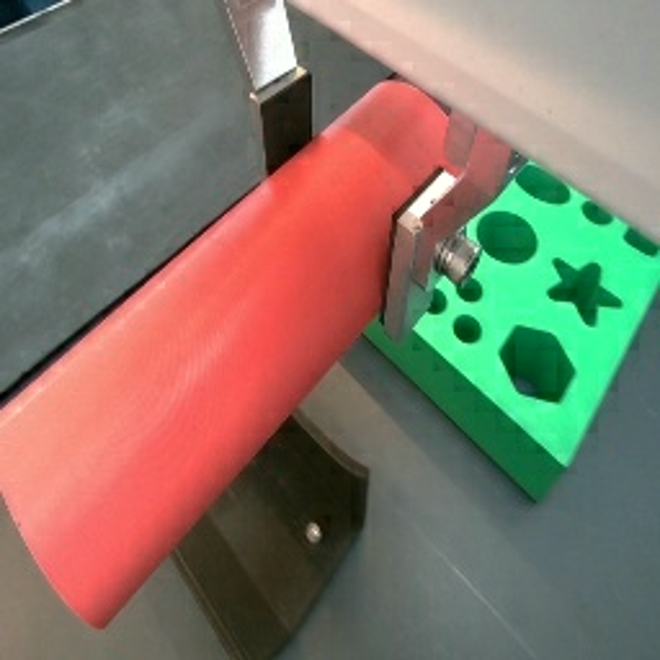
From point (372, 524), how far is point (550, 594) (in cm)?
12.2

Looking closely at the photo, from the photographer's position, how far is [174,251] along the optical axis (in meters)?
0.427

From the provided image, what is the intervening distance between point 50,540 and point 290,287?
2.89 inches

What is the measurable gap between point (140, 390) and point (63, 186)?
1.206 feet

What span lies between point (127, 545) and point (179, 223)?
0.370 meters

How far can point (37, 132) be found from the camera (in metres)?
0.377

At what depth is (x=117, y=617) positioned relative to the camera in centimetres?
27.3

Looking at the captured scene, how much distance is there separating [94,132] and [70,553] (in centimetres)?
39.7

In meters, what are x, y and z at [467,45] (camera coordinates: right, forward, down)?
(0.025, 0.067, -0.036)

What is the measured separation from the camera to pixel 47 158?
37.9 centimetres

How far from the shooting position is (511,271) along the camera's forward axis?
0.335 meters

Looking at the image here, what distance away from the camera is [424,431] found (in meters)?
0.326

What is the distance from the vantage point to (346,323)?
0.425 feet

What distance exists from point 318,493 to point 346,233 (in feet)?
0.690

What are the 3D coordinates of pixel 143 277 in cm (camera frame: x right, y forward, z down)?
(-18.4, 41.1, -4.1)

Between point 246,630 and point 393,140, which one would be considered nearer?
point 393,140

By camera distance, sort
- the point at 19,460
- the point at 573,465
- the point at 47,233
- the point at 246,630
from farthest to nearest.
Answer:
the point at 47,233, the point at 573,465, the point at 246,630, the point at 19,460

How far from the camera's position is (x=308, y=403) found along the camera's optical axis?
344mm

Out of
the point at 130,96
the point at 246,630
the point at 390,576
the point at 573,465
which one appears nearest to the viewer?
the point at 246,630

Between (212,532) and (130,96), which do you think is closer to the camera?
(212,532)

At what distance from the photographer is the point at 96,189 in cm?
39.6

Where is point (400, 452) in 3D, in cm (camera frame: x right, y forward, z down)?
(6.2, 31.9, 7.3)
